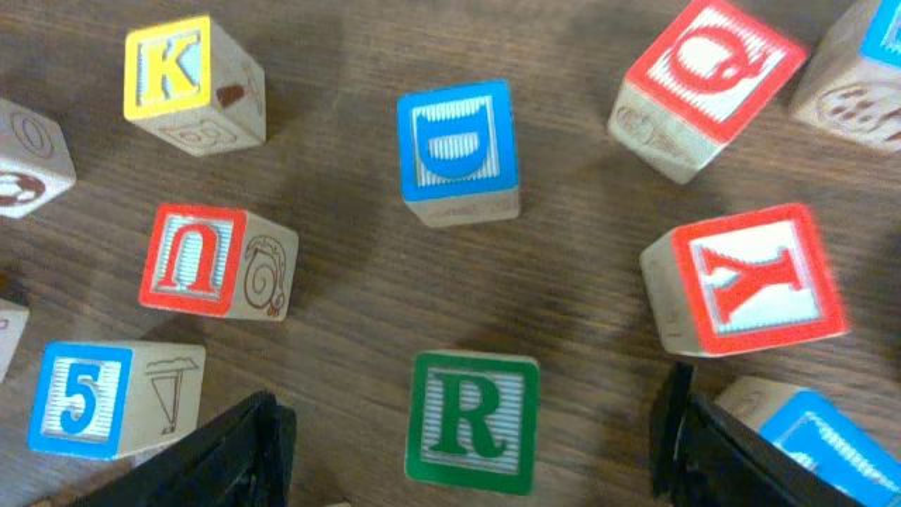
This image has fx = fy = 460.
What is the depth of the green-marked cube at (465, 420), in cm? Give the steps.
Physical size ≈ 2.9 cm
Edge pixels: (412, 416), (535, 426)
Size in the image = √((535 − 412)² + (426 − 416)²) = 123 px
Depth = focal length × physical size / size in the image = 460 × 2.9 / 123 = 10.8 cm
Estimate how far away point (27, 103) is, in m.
0.188
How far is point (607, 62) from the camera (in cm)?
14.8
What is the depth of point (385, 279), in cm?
14.8
